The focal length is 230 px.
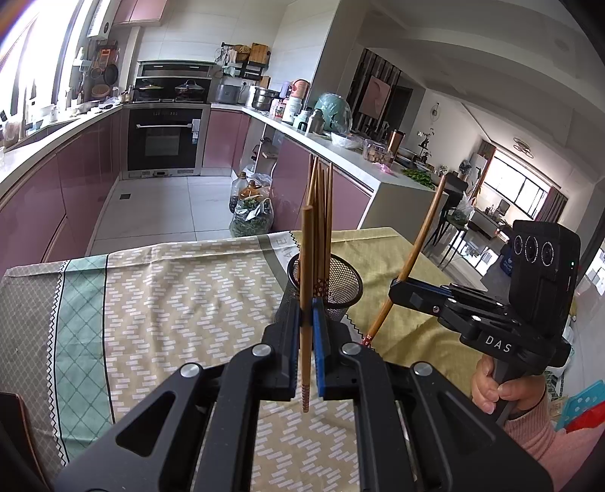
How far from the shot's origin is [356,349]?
0.077 metres

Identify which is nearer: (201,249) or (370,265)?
(201,249)

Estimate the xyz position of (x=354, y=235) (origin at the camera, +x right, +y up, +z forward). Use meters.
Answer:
(0.119, 0.022, 0.544)

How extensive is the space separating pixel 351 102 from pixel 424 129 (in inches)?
77.61

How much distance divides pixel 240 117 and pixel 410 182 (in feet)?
6.093

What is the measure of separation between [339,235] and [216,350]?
0.366 meters

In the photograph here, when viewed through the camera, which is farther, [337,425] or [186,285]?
[186,285]

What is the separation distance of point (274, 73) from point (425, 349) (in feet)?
8.970

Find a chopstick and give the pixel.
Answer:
[307,273]

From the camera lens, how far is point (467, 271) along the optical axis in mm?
2832

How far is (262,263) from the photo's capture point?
0.380 m

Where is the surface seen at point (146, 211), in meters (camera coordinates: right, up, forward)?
(-1.238, 0.261, 1.516)

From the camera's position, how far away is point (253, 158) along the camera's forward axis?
71.11 inches

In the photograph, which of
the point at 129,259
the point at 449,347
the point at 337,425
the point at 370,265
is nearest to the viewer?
the point at 337,425

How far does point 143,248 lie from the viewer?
12.07 inches

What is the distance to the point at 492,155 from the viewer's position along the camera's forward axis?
4858 millimetres

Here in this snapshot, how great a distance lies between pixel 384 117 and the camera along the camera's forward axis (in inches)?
140.39

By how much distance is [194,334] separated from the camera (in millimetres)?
243
